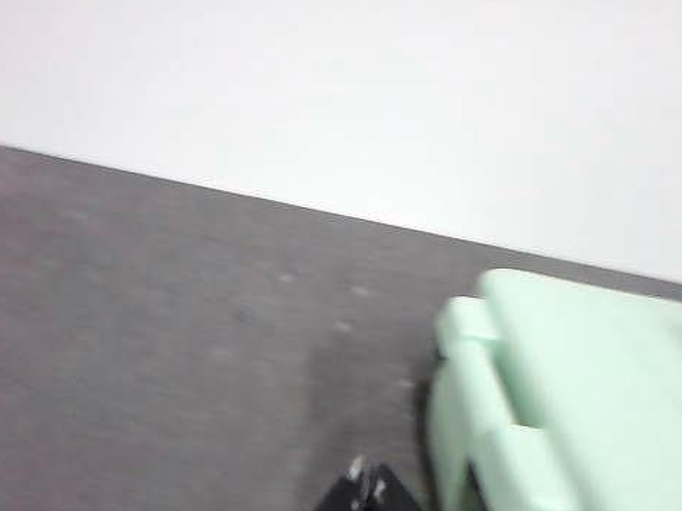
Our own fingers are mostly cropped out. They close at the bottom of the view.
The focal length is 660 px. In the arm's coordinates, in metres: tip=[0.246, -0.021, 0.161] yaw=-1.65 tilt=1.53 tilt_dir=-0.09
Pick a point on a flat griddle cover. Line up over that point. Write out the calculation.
Flat griddle cover: at (649, 462)
Where the gripper would land: below the picture
Gap right in the picture ~ 0.124 m
Gap up in the picture ~ 0.117 m
Picture right, in the arm's axes = (cos(yaw), sin(yaw)) = (cos(-1.65), sin(-1.65)) = (-0.079, -0.997)
Picture up, in the arm's axes = (-sin(yaw), cos(yaw)) = (0.997, -0.079)
Move = gap right * picture right + gap up * picture up = 0.124 * (-0.079, -0.997) + 0.117 * (0.997, -0.079) = (0.107, -0.133) m
Target = tip + move = (0.246, -0.021) + (0.107, -0.133) = (0.353, -0.154) m
Distance to move = sqrt(0.107**2 + (-0.133)**2) = 0.171 m
Lined up to begin with (within 0.02 m)? 0.171 >= 0.02, so no
